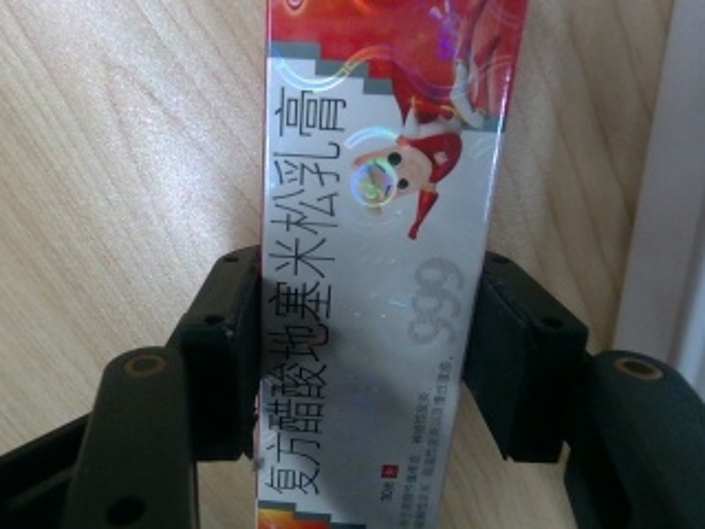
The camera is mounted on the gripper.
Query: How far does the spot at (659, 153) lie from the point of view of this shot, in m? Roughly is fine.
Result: 0.10m
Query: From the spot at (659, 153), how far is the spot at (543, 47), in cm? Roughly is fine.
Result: 3cm
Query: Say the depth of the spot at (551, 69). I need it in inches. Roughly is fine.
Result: 4in
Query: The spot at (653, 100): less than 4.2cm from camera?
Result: no
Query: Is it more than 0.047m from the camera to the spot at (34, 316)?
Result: yes
